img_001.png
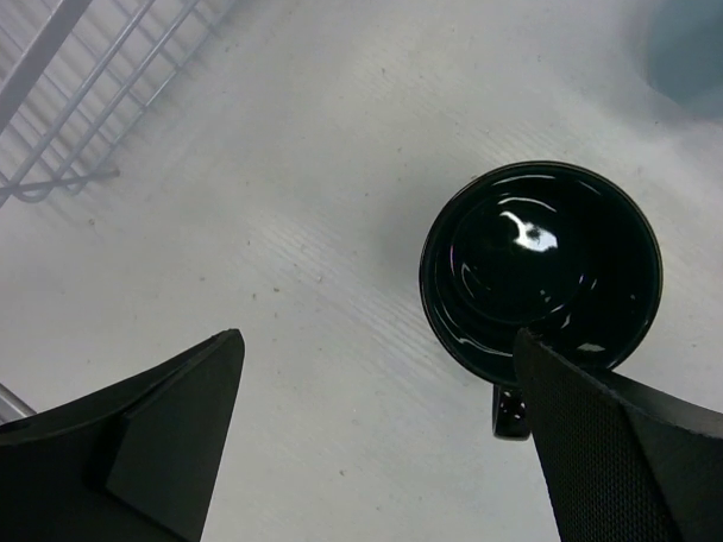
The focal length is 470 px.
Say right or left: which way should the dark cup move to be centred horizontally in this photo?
left
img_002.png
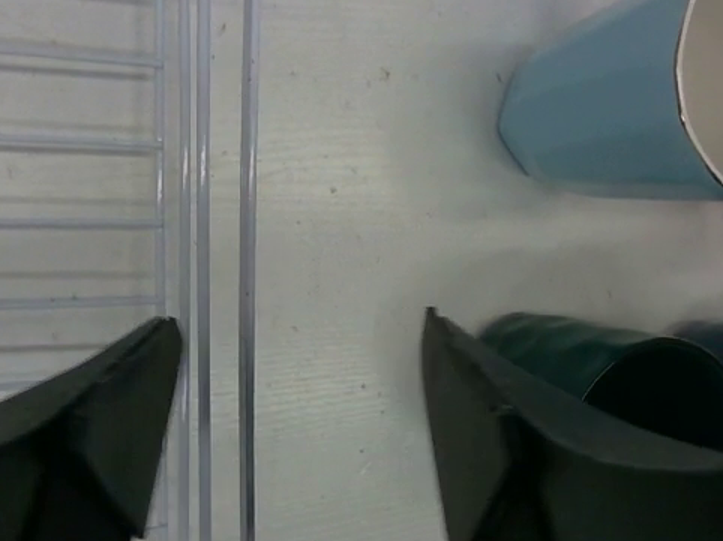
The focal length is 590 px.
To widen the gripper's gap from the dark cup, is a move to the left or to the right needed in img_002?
left
